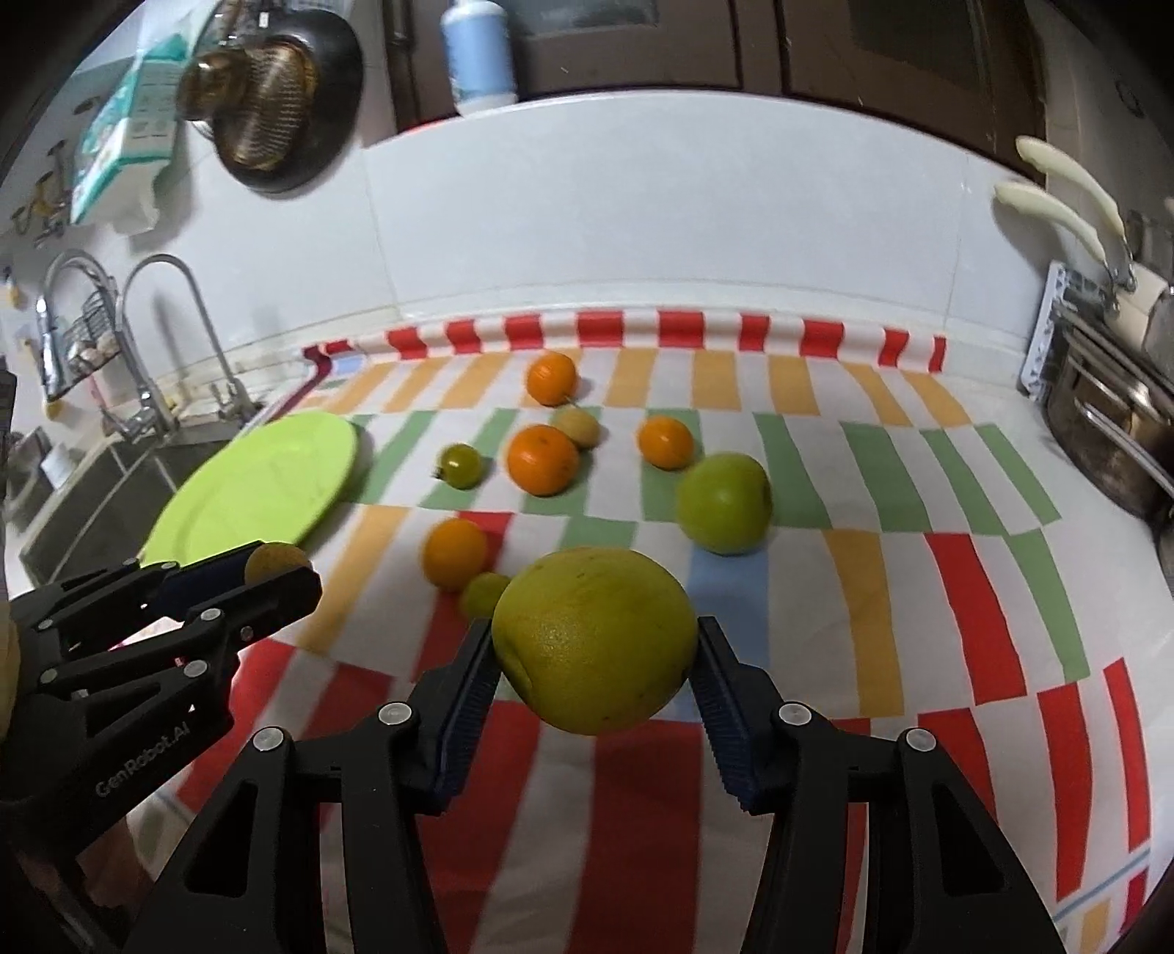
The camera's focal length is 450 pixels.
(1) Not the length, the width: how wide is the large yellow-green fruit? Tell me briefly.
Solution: 45 mm
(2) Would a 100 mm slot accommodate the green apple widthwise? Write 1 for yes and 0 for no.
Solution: 1
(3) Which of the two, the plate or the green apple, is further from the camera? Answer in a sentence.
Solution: The plate is deeper.
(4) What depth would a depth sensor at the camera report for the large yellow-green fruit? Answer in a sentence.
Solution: I'd estimate 88 mm.
